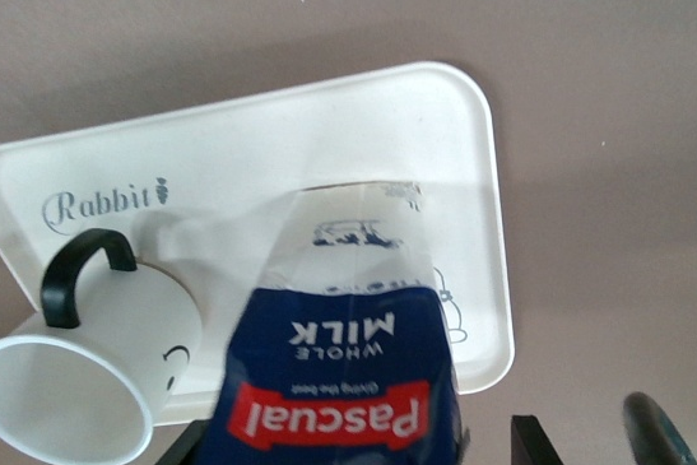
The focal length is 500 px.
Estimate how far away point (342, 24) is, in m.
0.24
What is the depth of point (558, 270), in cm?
30.7
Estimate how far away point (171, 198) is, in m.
0.29
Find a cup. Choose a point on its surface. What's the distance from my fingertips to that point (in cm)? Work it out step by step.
Where the fingertips would meet: at (365, 424), depth ≈ 16.4 cm
Cup: at (105, 352), depth ≈ 24.5 cm
Forward = object depth − fingertip depth = 24.5 − 16.4 = 8.1 cm
Right of the fingertips ≈ -13.6 cm
Down from the fingertips ≈ -0.6 cm
Total distance = √(forward² + right² + down²) = √(8.1² + (-13.6)² + (-0.6)²) = 15.8 cm
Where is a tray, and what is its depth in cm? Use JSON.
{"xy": [198, 182], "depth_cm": 28.3}
